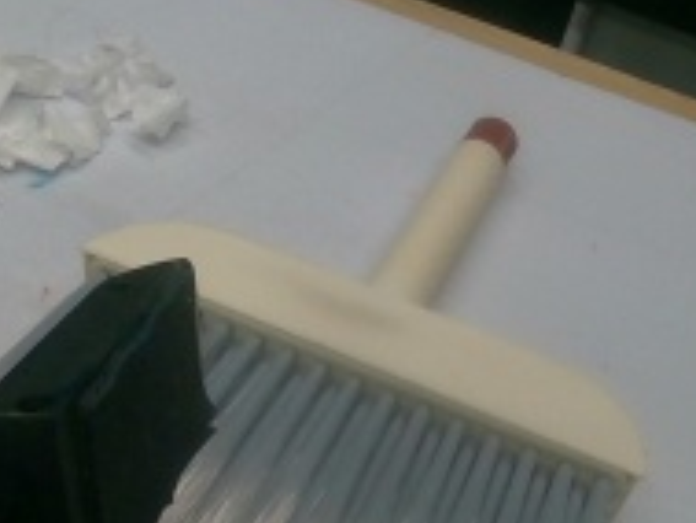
closest to cam between the spot at [521, 429] and the spot at [631, 289]? Answer: The nearer one is the spot at [521, 429].
Give me the depth of the brush near [399, 344]. Answer: That's 8.3 in.
Out of the spot at [208, 381] and the spot at [657, 289], which one is the farther away? Answer: The spot at [657, 289] is more distant.
Tell which is farther away: the spot at [594, 499] or the spot at [403, 211]. Answer: The more distant is the spot at [403, 211].
